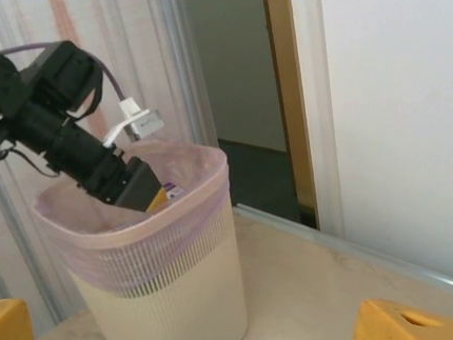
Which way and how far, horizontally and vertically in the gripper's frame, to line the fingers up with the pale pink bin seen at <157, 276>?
43 millimeters to the left; 269 millimeters down.
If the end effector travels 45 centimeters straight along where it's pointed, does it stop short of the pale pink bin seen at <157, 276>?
No.
